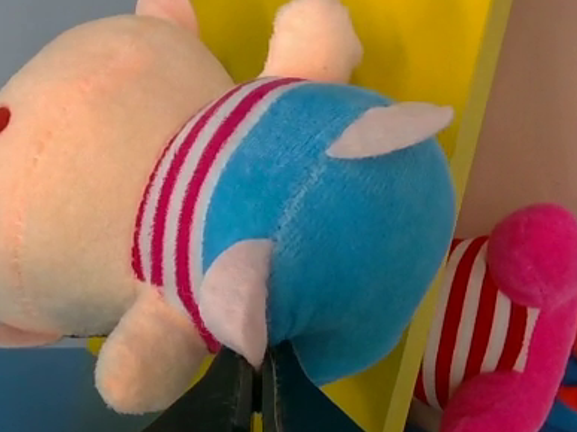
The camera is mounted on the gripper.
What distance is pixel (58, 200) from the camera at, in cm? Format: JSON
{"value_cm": 14.8}

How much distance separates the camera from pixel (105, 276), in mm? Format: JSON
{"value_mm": 153}

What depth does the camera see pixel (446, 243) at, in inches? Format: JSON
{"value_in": 6.0}

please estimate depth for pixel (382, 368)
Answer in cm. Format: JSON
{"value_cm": 19.2}

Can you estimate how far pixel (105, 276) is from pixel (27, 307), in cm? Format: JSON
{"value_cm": 2.6}

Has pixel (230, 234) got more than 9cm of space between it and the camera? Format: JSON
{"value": true}

